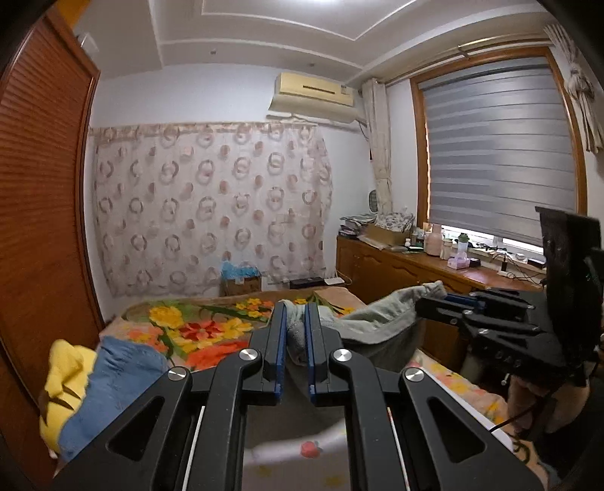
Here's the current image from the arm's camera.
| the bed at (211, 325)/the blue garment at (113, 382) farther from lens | bed |
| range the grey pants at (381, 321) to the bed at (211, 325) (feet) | 3.7 |
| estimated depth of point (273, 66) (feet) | 5.9 |
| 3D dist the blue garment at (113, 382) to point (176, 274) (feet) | 5.9 |
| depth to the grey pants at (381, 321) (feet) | 0.5 |
